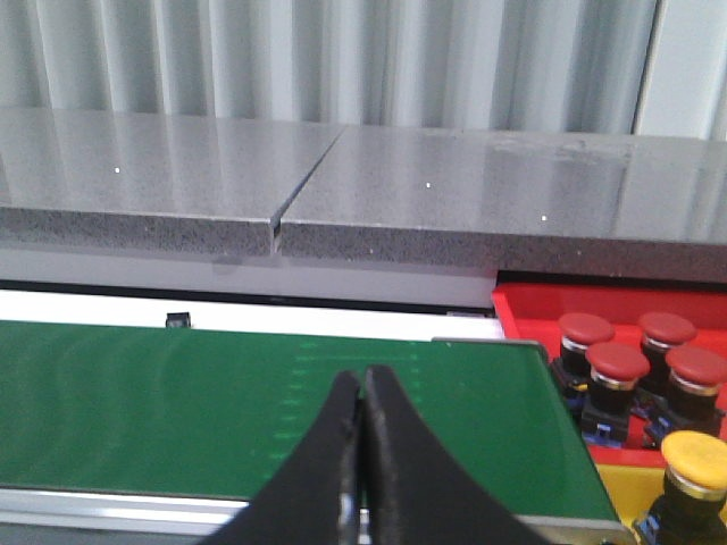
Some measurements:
Quick one: depth of the spot at (302, 421)? Measure in centimeters. Reply in plain English.
The spot at (302, 421) has a depth from the camera of 30.9 cm.
Taking 50 cm as the threshold, is the spot at (139, 352) beyond it from the camera?
No.
Find how much deeper the spot at (645, 76) is than the spot at (552, 329) in this image. Measure in centimeters. Reply in plain English.
Along the optical axis, the spot at (645, 76) lies beyond the spot at (552, 329) by 48.6 cm.
Of the spot at (432, 45) and the spot at (393, 461), which one is farther from the camera? Reply in plain English.
Comparing how far the spot at (393, 461) and the spot at (432, 45) are from the camera, the farther is the spot at (432, 45).
Has the spot at (410, 30) got more than 63 cm of space between it and the camera?
Yes.
